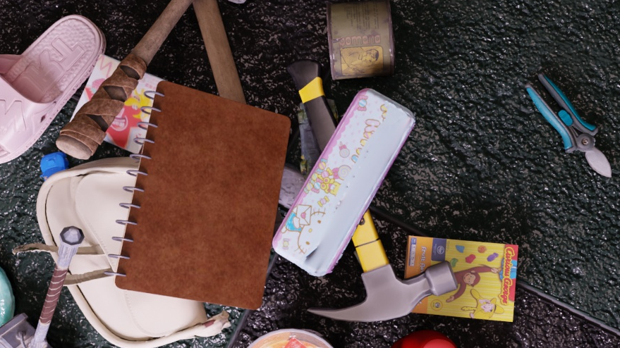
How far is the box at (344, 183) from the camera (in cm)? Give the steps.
Opposite edges: (391, 99), (298, 266)
Actual size across the line of sight ≈ 21.4 cm
Apparent size = √((391 − 298)² + (266 − 99)²) = 191 px
Focal length ≈ 650 px
Distance = focal length × actual size ÷ apparent size = 650 × 21.4 ÷ 191 = 72.8 cm
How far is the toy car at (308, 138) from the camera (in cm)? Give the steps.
Opposite edges: (302, 103), (305, 177)
Actual size across the line of sight ≈ 9.0 cm
Apparent size = √((305 − 302)² + (177 − 103)²) = 74 px
Distance = focal length × actual size ÷ apparent size = 650 × 9.0 ÷ 74 = 79.1 cm
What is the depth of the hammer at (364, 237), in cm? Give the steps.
Opposite edges: (292, 63), (442, 294)
Actual size across the line of sight ≈ 32.2 cm
Apparent size = √((442 − 292)² + (294 − 63)²) = 275 px
Distance = focal length × actual size ÷ apparent size = 650 × 32.2 ÷ 275 = 76.1 cm
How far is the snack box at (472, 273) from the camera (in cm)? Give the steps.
Opposite edges: (404, 274), (515, 283)
Actual size across the line of sight ≈ 13.2 cm
Apparent size = √((515 − 404)² + (283 − 274)²) = 111 px
Distance = focal length × actual size ÷ apparent size = 650 × 13.2 ÷ 111 = 77.3 cm
